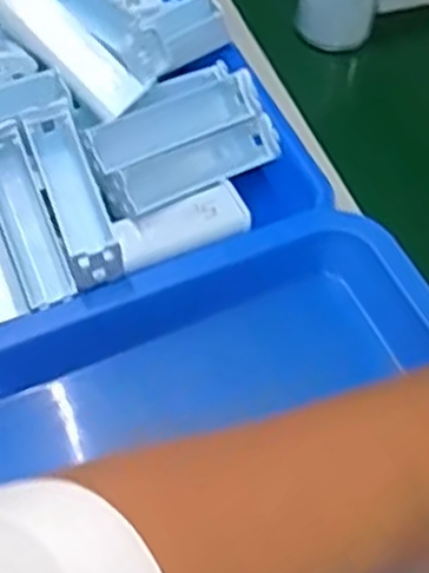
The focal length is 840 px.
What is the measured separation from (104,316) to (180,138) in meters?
0.114

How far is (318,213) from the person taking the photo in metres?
0.459

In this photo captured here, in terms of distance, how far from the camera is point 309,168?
19.14 inches

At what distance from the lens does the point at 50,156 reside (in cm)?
46.7

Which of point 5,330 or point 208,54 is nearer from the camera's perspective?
point 5,330

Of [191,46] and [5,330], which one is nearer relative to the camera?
[5,330]

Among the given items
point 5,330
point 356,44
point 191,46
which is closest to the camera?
point 5,330

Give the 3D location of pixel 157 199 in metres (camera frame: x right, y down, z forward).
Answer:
(-0.031, -0.048, 0.464)

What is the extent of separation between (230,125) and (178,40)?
7.0 cm

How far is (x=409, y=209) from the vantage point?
631 mm

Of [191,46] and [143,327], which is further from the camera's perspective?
[191,46]

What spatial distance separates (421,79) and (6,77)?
0.300 meters

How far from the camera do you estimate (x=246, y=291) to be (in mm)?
456

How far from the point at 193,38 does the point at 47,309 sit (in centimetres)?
19.9

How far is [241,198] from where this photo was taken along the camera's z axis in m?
0.472

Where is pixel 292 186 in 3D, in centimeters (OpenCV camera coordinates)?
(4.5, -5.7, 48.0)

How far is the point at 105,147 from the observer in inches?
17.85

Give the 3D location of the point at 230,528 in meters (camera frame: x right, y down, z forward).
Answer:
(0.004, 0.061, 0.209)

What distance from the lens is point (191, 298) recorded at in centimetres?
44.4

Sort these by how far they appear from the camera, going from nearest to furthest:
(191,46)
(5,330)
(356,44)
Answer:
(5,330) < (191,46) < (356,44)

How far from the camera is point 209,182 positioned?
1.561ft

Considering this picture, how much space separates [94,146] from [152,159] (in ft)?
0.113

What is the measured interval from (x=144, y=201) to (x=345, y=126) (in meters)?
0.213
